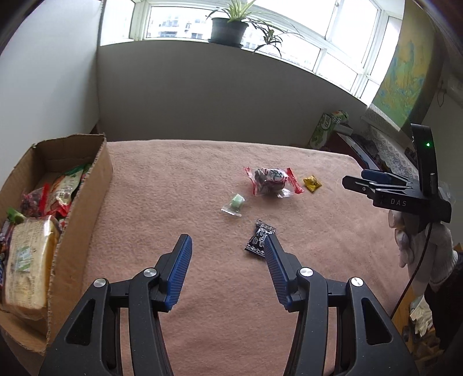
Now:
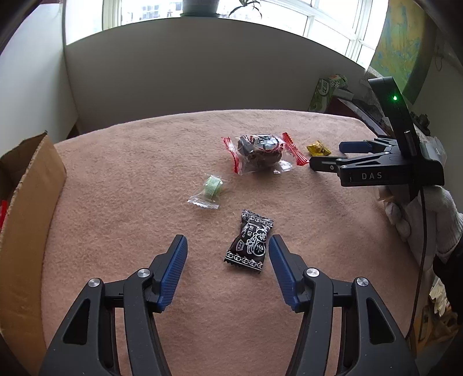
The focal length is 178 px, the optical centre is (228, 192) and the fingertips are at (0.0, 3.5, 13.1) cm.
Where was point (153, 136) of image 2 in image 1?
[190, 156]
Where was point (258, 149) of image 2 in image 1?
[269, 180]
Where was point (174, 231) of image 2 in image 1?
[210, 228]
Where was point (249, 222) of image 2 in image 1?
[260, 227]
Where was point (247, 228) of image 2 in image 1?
[260, 231]
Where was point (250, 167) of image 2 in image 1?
[262, 191]
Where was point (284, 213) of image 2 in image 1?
[283, 225]
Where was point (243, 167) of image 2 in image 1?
[258, 190]
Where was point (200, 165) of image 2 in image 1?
[227, 185]
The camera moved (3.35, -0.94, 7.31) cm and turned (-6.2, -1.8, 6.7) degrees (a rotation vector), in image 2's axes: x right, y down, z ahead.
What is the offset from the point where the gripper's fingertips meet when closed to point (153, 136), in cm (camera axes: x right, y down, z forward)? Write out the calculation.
In image 1: (190, 156)
Lens distortion: too large to triangulate
Depth ≈ 20.6 cm
Right of the camera ≈ -9.5 cm
Down from the camera ≈ -7.1 cm
From the fingertips = (right, down, depth) - fingertips = (-9.5, -7.1, 20.6) - (0.0, 3.5, 13.1) = (-9.5, -10.6, 7.5) cm
Between the fingers? no
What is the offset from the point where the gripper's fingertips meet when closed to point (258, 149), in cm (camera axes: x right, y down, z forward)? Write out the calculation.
In image 1: (269, 180)
Lens distortion: small
Without the rotation = (269, 180) rotated by (6.2, 1.8, -6.7) degrees = (273, 155)
Disparity in x = 273 - 258 = 15 px
Pixels from centre = 273 - 228 = 45 px
Depth = (focal length × move right - pixels from centre × move ahead) / disparity = (178 × 3.35 - 45 × 7.31) / 15 = (596.3 - 328.95) / 15 = 267.35 / 15 = 17.8 cm
Right of the camera = (x - centre x) × depth / focal length = (258 - 228) × 17.8 / 178 = 3.0 cm
Down from the camera = (y - centre y) × depth / focal length = (149 - 192) × 17.8 / 178 = -4.3 cm
From the fingertips = (right, down, depth) - fingertips = (3.0, -4.3, 17.8) - (0.0, 3.5, 13.1) = (3.0, -7.8, 4.7) cm
Between the fingers? no
